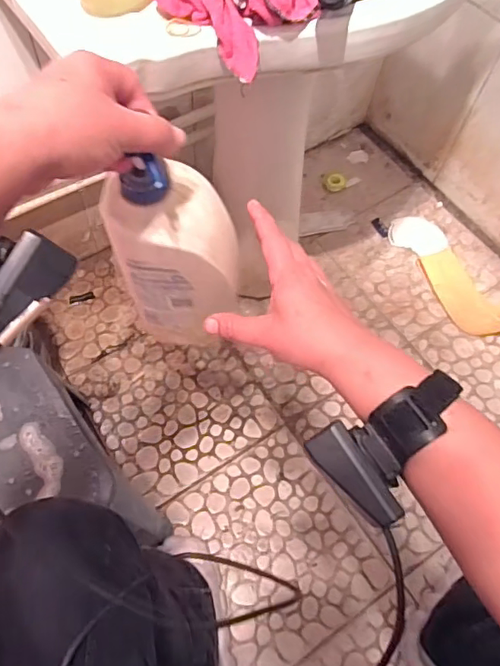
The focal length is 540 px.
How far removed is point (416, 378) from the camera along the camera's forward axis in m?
0.35

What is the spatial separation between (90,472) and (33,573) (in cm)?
23.6

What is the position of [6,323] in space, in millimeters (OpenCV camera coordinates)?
(-119, -5, 253)

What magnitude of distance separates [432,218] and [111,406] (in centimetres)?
84.0

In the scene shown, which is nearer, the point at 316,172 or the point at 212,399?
the point at 212,399

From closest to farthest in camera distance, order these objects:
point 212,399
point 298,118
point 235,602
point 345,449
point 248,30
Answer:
point 345,449 < point 248,30 < point 298,118 < point 235,602 < point 212,399

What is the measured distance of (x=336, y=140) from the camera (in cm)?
138.1

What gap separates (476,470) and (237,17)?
0.37 metres

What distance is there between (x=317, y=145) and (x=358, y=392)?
1142mm

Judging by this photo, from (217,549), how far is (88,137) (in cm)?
80.2

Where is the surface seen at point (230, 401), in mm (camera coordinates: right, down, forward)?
(-40, 128, 1038)

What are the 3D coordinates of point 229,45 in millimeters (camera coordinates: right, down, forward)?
(-17, -238, 429)

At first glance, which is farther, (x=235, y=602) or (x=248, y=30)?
(x=235, y=602)

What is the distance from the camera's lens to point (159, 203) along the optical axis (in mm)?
370

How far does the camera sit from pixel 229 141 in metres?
0.83

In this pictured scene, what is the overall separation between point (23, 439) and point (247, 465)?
44.8 centimetres

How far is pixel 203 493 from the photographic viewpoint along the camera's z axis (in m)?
0.96

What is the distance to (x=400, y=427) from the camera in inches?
13.49

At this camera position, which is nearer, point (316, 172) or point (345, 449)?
point (345, 449)

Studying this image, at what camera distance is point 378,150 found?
4.455 feet

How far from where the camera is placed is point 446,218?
1274 millimetres

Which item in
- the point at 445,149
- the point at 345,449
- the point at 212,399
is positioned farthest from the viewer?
the point at 445,149

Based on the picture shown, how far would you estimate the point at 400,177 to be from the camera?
133.8 centimetres
